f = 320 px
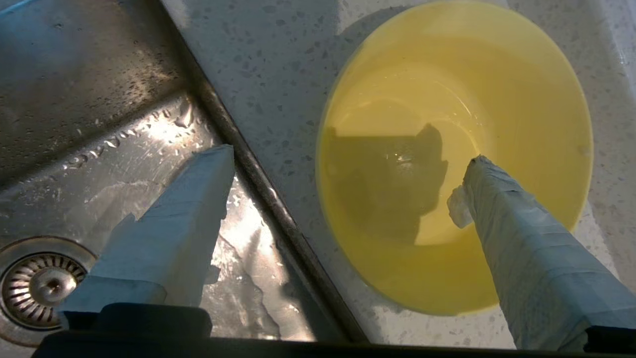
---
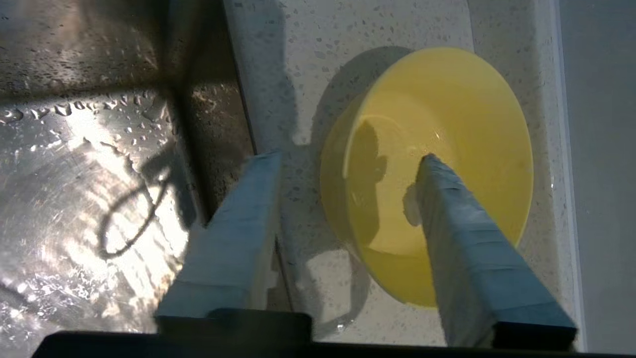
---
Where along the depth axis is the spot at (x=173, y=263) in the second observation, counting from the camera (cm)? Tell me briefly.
About 36.6 cm from the camera.

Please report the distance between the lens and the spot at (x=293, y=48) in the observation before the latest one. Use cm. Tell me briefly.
Around 15.9 cm.

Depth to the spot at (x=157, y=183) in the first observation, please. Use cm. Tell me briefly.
Roughly 36.5 cm from the viewpoint.

